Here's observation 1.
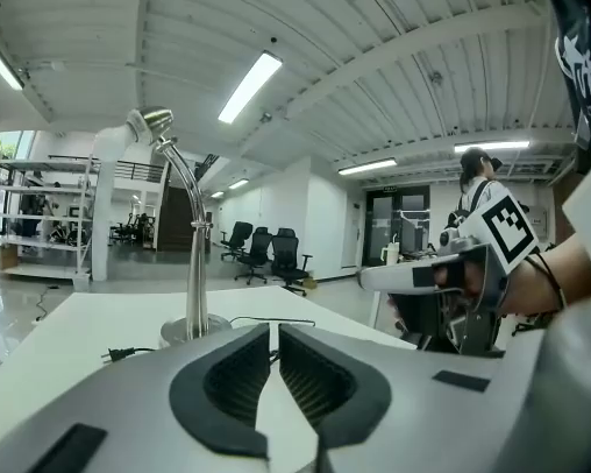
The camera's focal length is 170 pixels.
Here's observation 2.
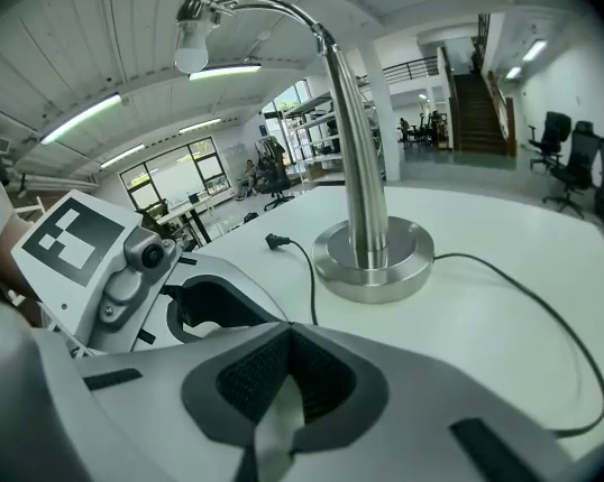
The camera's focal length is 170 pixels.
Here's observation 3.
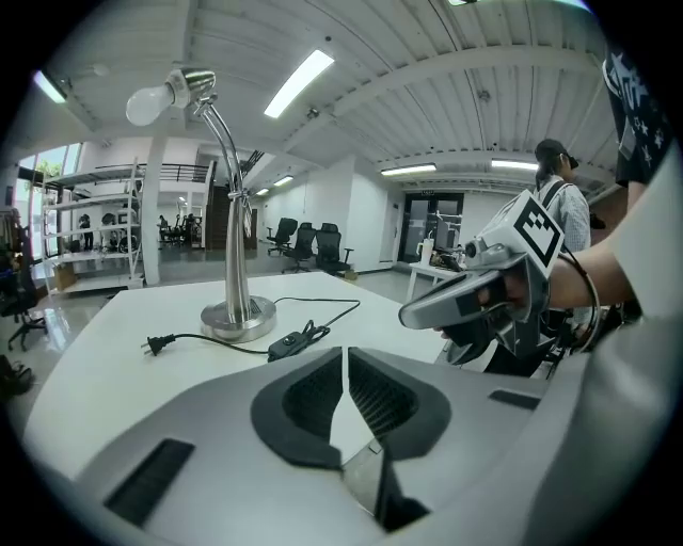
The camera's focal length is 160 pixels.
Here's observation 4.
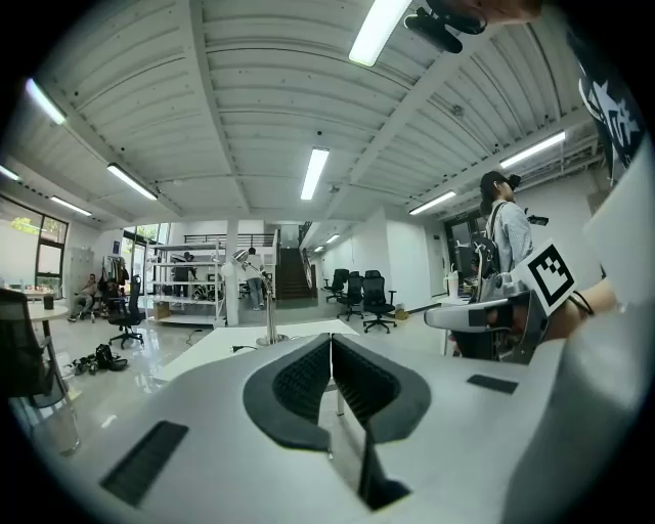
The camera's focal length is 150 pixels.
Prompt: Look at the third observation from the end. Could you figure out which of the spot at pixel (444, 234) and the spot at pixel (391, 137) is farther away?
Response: The spot at pixel (391, 137)

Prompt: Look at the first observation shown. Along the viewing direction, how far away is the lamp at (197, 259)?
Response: About 0.30 m

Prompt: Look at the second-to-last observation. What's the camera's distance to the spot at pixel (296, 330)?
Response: About 0.31 m

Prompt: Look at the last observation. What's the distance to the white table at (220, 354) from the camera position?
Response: About 0.49 m

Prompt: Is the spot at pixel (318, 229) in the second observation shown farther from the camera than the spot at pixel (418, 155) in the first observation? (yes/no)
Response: No

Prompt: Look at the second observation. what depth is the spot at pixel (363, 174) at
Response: About 0.15 m

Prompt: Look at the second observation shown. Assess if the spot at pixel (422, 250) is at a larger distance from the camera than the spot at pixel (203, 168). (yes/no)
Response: No

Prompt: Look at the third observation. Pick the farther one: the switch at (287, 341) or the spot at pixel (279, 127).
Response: The spot at pixel (279, 127)

